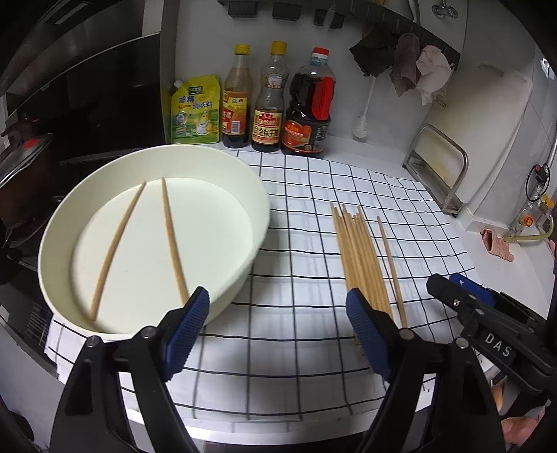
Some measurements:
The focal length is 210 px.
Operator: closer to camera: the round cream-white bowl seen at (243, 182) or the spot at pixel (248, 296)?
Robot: the spot at pixel (248, 296)
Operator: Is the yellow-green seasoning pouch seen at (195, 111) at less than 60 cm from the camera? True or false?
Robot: true
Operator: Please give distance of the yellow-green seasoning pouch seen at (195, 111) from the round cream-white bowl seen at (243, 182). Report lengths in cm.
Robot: roughly 31.3 cm
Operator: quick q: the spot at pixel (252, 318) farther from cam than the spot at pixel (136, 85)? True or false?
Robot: false
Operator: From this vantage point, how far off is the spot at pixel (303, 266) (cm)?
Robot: roughly 26.1 cm
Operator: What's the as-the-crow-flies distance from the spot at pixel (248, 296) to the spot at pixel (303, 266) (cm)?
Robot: roughly 7.9 cm
